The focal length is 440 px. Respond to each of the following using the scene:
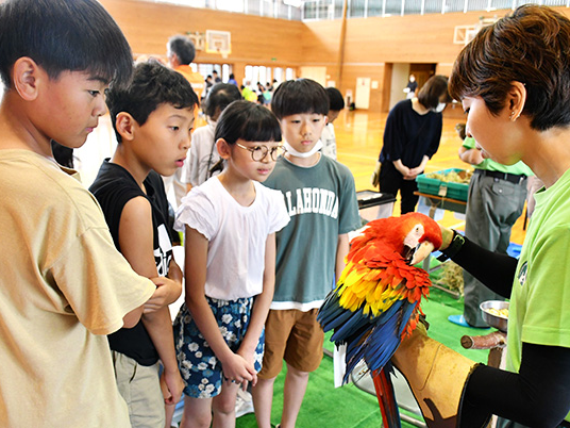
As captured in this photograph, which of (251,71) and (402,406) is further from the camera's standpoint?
(251,71)

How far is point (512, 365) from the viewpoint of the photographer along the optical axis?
3.23ft

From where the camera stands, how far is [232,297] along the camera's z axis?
1583mm

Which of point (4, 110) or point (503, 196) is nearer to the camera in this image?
point (4, 110)

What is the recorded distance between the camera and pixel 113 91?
4.32ft

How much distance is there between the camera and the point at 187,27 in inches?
715

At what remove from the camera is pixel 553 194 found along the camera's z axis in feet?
2.83

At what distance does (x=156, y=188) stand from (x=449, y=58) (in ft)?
61.8

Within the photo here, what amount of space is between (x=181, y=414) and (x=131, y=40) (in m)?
16.8

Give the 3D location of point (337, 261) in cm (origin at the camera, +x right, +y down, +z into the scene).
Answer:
(24, 22, 202)

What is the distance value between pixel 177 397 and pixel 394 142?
127 inches

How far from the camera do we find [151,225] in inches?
48.7

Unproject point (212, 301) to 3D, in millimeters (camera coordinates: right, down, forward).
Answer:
(-263, 318, 1601)

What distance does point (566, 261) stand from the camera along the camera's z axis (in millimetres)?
745

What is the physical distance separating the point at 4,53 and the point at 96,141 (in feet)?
34.2

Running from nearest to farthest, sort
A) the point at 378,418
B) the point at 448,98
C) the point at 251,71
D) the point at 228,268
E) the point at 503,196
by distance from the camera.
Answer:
the point at 228,268, the point at 378,418, the point at 503,196, the point at 448,98, the point at 251,71

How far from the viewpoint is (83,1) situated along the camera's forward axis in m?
0.81

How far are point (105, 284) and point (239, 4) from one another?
21786 millimetres

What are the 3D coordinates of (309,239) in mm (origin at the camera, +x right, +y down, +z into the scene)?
(105, 104, 1839)

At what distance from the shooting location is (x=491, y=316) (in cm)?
139

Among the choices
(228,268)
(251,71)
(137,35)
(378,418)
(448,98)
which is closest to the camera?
(228,268)

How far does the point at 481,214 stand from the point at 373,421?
5.56 ft

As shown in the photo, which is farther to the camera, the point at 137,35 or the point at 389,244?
the point at 137,35
